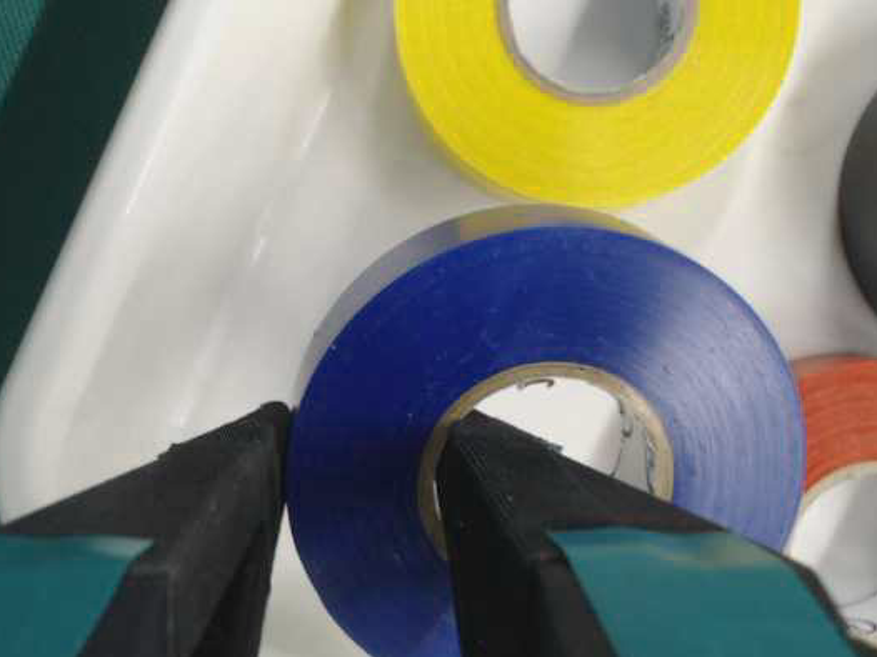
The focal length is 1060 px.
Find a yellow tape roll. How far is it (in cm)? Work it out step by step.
Pixel: (529, 137)
Edge pixels: (417, 103), (769, 103)
Apparent size = 769 - 417 = 352 px
Physical size ≈ 6.5 cm
Depth = focal length * physical size / apparent size = 1060 * 6.5 / 352 = 19.6 cm
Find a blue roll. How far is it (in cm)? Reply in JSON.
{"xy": [496, 292], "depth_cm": 12.0}
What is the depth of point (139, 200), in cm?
17.8
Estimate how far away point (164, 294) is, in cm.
19.9
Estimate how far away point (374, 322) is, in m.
0.121
